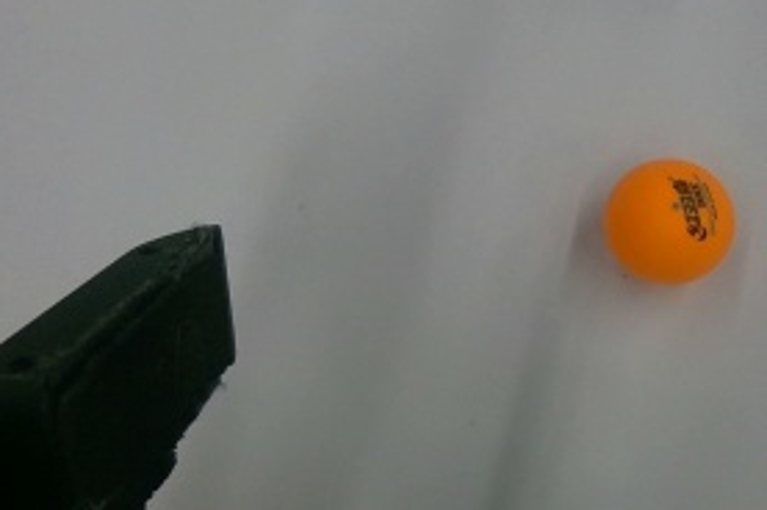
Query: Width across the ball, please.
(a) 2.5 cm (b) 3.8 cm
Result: b
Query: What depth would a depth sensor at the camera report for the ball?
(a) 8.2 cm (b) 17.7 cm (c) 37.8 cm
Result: b
